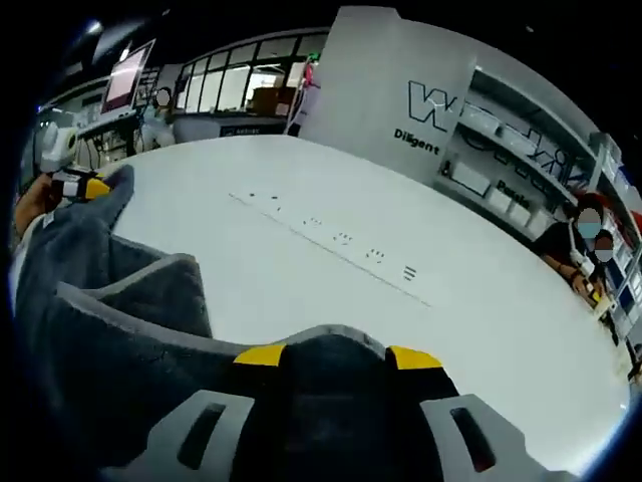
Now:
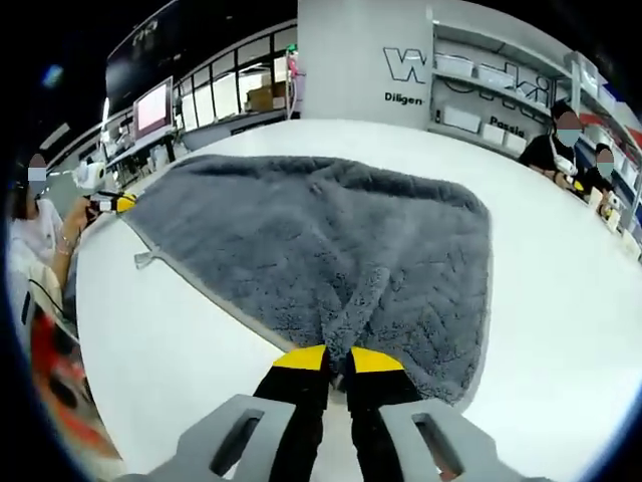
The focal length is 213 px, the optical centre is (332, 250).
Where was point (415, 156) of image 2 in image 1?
[473, 281]
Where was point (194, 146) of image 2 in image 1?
[182, 134]
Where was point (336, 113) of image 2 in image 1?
[338, 138]
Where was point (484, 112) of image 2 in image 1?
[494, 175]
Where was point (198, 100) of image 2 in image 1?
[206, 84]
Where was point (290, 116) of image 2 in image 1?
[288, 129]
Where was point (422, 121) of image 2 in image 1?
[427, 169]
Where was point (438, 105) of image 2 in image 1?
[450, 157]
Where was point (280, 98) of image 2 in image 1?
[285, 105]
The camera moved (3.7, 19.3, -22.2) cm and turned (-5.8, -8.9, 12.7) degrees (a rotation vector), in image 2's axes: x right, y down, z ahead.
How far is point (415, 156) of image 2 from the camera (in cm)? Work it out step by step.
Match in image 1: (473, 281)
Lens distortion: too large to triangulate
Depth by eye ≈ 43.4 cm
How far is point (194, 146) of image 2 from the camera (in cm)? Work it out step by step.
Match in image 1: (182, 134)
Lens distortion: too large to triangulate
Depth by eye ≈ 211.6 cm
